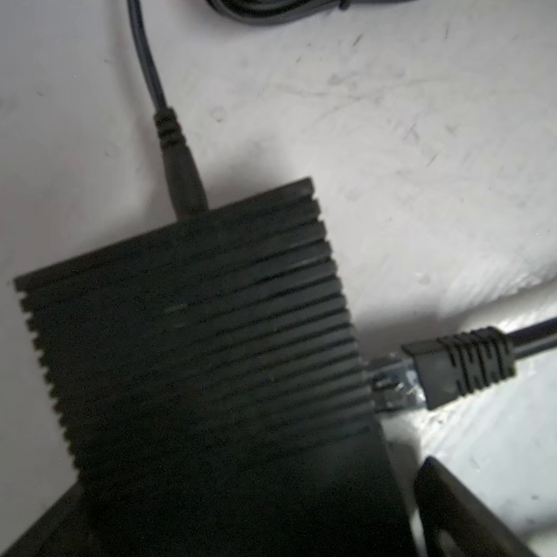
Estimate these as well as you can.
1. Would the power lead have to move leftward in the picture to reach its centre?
no
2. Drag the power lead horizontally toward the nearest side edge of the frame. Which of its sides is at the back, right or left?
right
